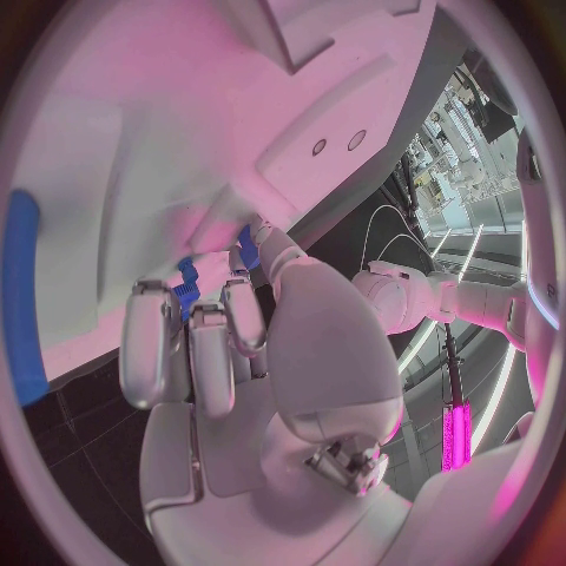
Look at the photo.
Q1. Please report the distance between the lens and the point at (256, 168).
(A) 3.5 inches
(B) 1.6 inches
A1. A

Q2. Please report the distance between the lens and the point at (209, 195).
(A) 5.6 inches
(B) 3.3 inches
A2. B

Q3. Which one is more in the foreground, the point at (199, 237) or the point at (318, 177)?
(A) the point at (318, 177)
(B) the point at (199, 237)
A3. B

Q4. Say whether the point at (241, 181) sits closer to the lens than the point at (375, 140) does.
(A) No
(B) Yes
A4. B

